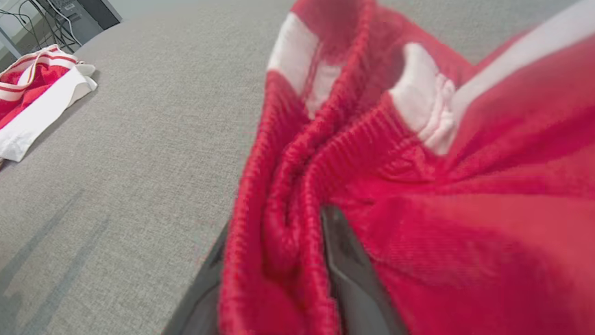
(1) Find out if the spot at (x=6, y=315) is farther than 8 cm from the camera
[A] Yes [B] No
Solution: [A]
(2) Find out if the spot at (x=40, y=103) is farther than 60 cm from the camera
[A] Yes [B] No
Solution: [B]
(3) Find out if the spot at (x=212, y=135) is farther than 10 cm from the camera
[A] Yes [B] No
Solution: [A]
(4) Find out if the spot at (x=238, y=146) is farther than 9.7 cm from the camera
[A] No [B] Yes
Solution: [B]
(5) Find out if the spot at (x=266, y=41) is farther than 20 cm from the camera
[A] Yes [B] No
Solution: [A]
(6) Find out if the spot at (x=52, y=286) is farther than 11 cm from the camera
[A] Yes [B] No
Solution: [A]
